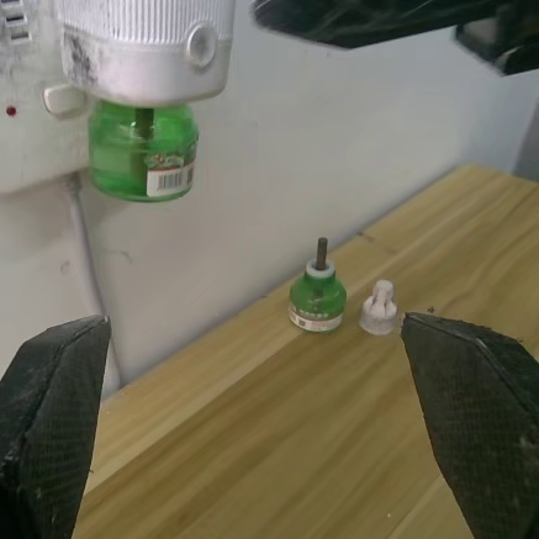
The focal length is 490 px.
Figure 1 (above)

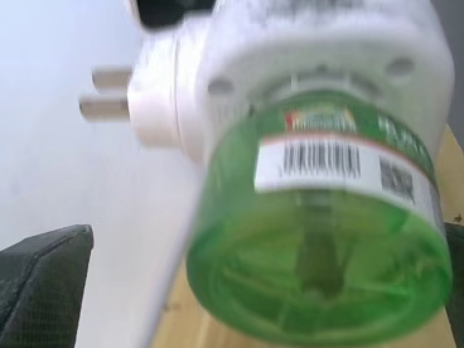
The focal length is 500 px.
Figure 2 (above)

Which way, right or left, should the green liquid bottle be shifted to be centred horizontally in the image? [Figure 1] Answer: right
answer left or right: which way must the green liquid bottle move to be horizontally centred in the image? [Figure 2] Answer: left
